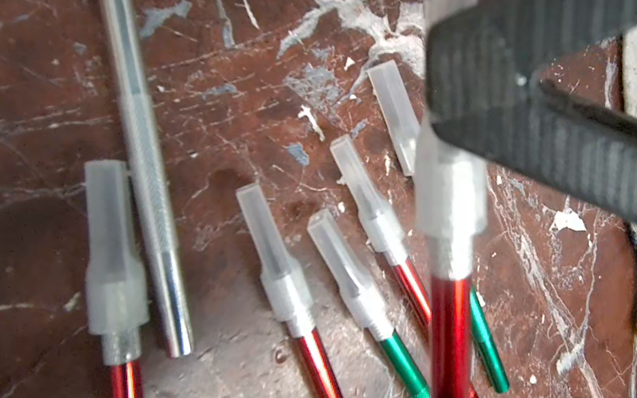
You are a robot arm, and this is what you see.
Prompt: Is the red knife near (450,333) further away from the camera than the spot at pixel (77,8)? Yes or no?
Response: No

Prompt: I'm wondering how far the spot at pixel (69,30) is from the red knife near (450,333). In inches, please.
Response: 4.8 in

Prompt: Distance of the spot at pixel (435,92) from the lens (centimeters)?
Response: Somewhere near 6.0 cm.

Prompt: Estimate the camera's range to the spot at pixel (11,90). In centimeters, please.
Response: About 13.5 cm.

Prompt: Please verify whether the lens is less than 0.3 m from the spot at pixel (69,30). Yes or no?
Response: Yes

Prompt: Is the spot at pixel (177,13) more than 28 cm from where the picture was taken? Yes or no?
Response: No

